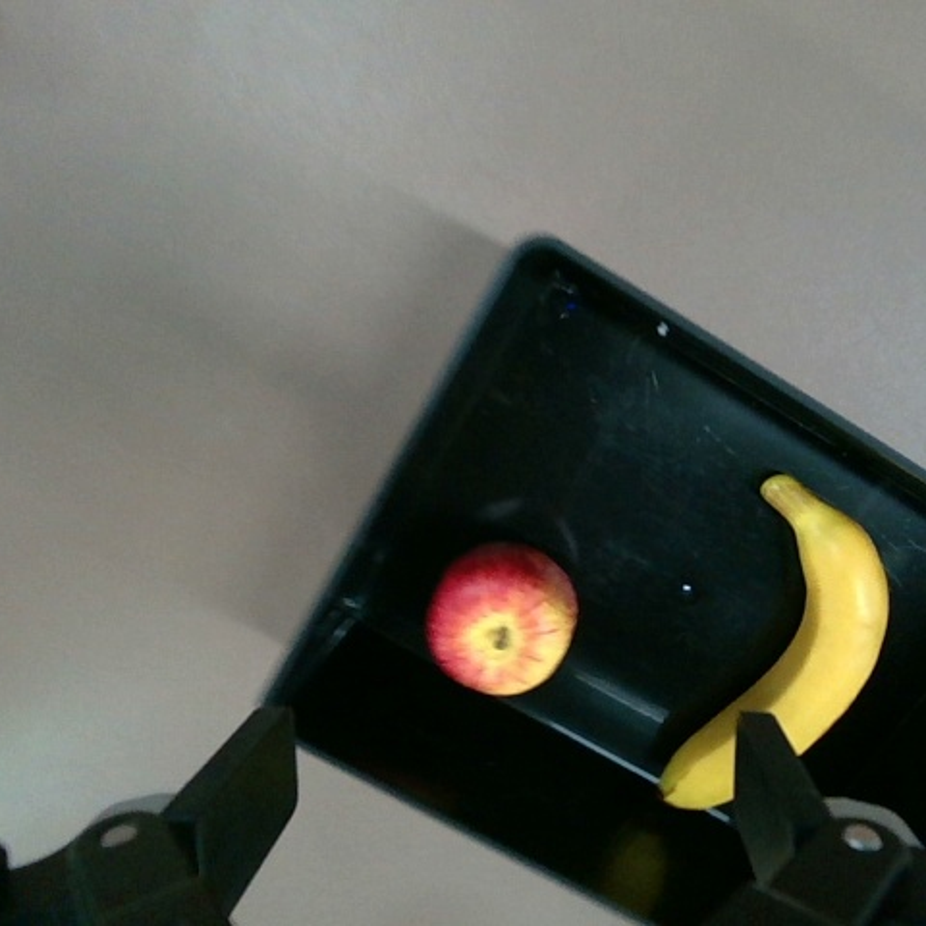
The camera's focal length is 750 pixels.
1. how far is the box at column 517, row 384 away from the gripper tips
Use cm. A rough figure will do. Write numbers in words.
twenty-five centimetres
